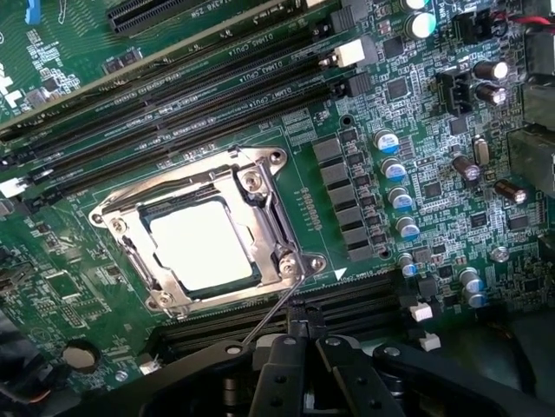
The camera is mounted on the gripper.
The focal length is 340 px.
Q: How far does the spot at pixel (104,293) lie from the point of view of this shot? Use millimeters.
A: 189 millimeters
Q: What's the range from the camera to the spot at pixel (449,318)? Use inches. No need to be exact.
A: 7 inches
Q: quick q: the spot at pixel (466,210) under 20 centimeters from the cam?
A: yes
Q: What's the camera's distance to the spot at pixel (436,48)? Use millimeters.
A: 123 millimeters
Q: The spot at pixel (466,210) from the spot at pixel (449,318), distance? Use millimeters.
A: 62 millimeters
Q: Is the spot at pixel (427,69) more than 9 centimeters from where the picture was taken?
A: yes
